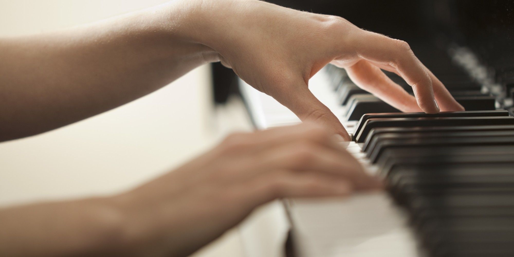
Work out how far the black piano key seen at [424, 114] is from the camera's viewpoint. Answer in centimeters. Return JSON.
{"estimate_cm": 41.2}
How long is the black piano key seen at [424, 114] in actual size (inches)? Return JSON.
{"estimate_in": 3.6}
